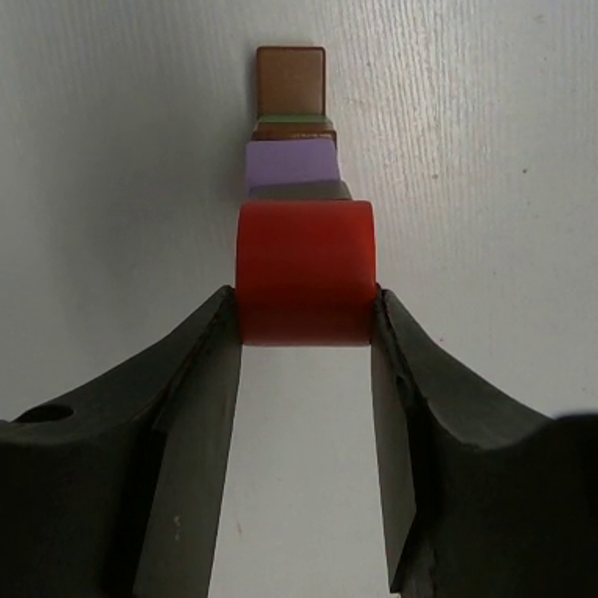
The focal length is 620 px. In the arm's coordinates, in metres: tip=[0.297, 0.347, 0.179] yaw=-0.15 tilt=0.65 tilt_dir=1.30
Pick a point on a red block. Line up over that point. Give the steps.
Red block: pixel (307, 288)
Going straight down, the gripper lands at: (307, 299)
Gap right in the image: about -0.001 m
Gap up in the image: about 0.006 m
Image right, in the arm's axes = (cos(yaw), sin(yaw)) = (cos(-0.15), sin(-0.15)) = (0.989, -0.149)
Image up, in the arm's axes = (-sin(yaw), cos(yaw)) = (0.149, 0.989)
Move = gap right * image right + gap up * image up = -0.001 * (0.989, -0.149) + 0.006 * (0.149, 0.989) = (0.000, 0.006) m
Goal = tip + move = (0.297, 0.347) + (0.000, 0.006) = (0.297, 0.353) m
Length of the move = sqrt(0.000^2 + 0.006^2) = 0.006 m
Lined up to begin with (within 0.02 m)? 0.006 < 0.02, so yes
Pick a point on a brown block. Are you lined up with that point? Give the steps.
Brown block: pixel (290, 72)
Going straight down, the gripper lands at: (307, 299)
Gap right in the image: about 0.000 m
Gap up in the image: about 0.056 m
Image right, in the arm's axes = (cos(yaw), sin(yaw)) = (cos(-0.15), sin(-0.15)) = (0.989, -0.149)
Image up, in the arm's axes = (-sin(yaw), cos(yaw)) = (0.149, 0.989)
Move = gap right * image right + gap up * image up = 0.000 * (0.989, -0.149) + 0.056 * (0.149, 0.989) = (0.008, 0.055) m
Goal = tip + move = (0.297, 0.347) + (0.008, 0.055) = (0.305, 0.402) m
Length of the move = sqrt(0.008^2 + 0.055^2) = 0.056 m
Lined up (within 0.02 m)? 0.056 >= 0.02, so no
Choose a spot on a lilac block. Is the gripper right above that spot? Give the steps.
Lilac block: pixel (290, 160)
Going straight down, the gripper lands at: (307, 299)
Gap right in the image: about -0.003 m
Gap up in the image: about 0.026 m
Image right, in the arm's axes = (cos(yaw), sin(yaw)) = (cos(-0.15), sin(-0.15)) = (0.989, -0.149)
Image up, in the arm's axes = (-sin(yaw), cos(yaw)) = (0.149, 0.989)
Move = gap right * image right + gap up * image up = -0.003 * (0.989, -0.149) + 0.026 * (0.149, 0.989) = (0.001, 0.026) m
Goal = tip + move = (0.297, 0.347) + (0.001, 0.026) = (0.298, 0.373) m
Length of the move = sqrt(0.001^2 + 0.026^2) = 0.026 m
Lined up (within 0.02 m)? 0.026 >= 0.02, so no
